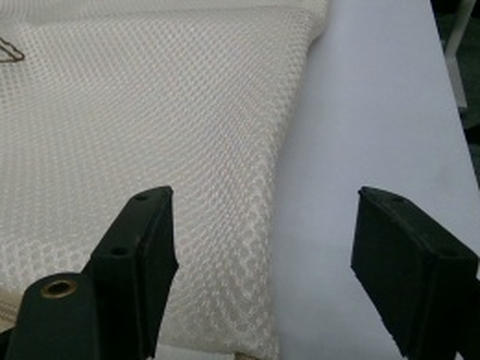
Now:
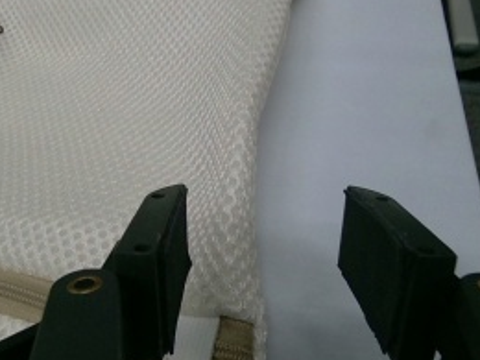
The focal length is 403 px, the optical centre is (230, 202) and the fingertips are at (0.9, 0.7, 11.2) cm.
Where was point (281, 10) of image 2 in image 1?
[300, 57]
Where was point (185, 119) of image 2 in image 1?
[202, 153]
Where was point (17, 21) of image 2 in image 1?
[39, 50]
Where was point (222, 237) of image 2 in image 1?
[241, 271]
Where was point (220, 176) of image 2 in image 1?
[239, 210]
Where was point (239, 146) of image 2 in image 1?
[259, 182]
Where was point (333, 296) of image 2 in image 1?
[347, 338]
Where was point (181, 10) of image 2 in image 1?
[202, 51]
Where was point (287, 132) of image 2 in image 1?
[302, 173]
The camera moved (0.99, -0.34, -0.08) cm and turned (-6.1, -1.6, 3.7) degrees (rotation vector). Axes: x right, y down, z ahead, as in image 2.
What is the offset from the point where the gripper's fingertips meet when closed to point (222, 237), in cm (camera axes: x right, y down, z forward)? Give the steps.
Same point in image 1: (241, 271)
Lens distortion: small
With the camera's turn undone = (241, 271) rotated by (6.1, 1.6, -3.7) degrees = (255, 226)
Disparity in x = 255 - 222 = 33 px
Pixels from centre = 255 - 230 = 25 px
Depth = (focal length * move right - pixels from centre * move ahead) / disparity = (403 * 0.99 - 25 * (-0.08)) / 33 = (398.97 - (-2)) / 33 = 400.97 / 33 = 12.2 cm
Right of the camera = (x - centre x) * depth / focal length = (222 - 230) * 12.2 / 403 = -0.2 cm
Down from the camera = (y - centre y) * depth / focal length = (237 - 202) * 12.2 / 403 = 1.1 cm
From the fingertips = (right, down, depth) - fingertips = (-0.2, 1.1, 12.2) - (0.9, 0.7, 11.2) = (-1.1, 0.4, 1.0) cm
Would the fingertips close on that exact spot? maybe
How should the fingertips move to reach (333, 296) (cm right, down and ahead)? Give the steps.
Same point in image 1: (347, 338)
Lens distortion: small
With the camera's turn undone = (347, 338) rotated by (6.1, 1.6, -3.7) degrees = (363, 285)
Disparity in x = 363 - 333 = 30 px
Pixels from centre = 363 - 230 = 133 px
Depth = (focal length * move right - pixels from centre * move ahead) / disparity = (403 * 0.99 - 133 * (-0.08)) / 30 = (398.97 - (-10.64)) / 30 = 409.61 / 30 = 13.7 cm
Right of the camera = (x - centre x) * depth / focal length = (333 - 230) * 13.7 / 403 = 3.5 cm
Down from the camera = (y - centre y) * depth / focal length = (296 - 202) * 13.7 / 403 = 3.2 cm
From the fingertips = (right, down, depth) - fingertips = (3.5, 3.2, 13.7) - (0.9, 0.7, 11.2) = (2.6, 2.5, 2.5) cm
Would the fingertips close on that exact spot? no
